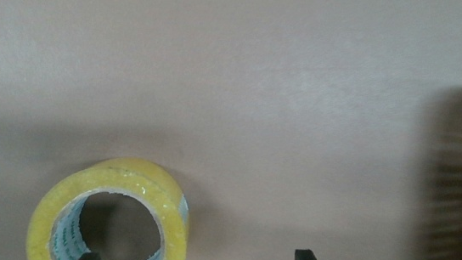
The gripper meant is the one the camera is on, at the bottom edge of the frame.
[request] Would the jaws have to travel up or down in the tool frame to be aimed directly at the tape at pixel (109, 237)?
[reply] down
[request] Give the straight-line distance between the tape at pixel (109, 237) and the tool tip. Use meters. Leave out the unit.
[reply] 0.124
